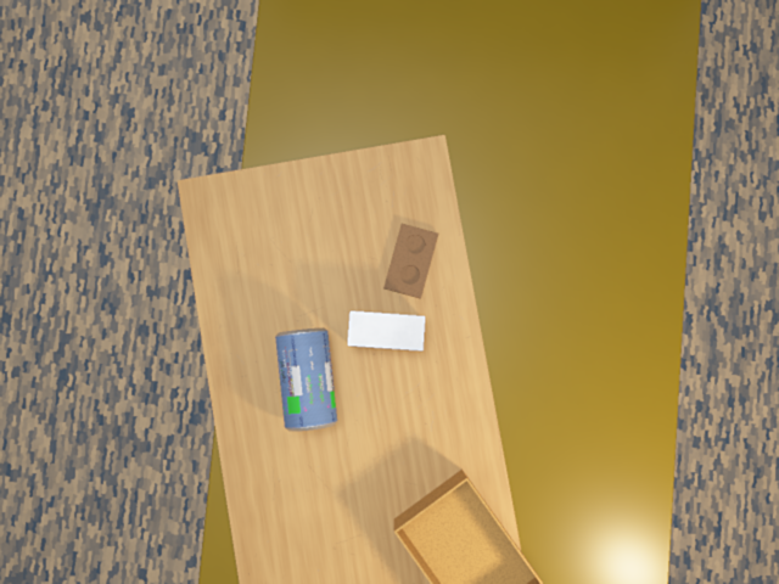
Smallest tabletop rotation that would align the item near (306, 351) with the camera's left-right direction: 83 deg
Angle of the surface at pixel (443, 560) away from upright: 90 deg
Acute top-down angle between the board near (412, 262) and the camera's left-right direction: 75 deg
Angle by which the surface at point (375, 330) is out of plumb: 90 deg
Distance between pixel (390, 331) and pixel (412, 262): 11 cm
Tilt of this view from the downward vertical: 4 deg
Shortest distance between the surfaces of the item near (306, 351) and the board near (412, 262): 9 cm
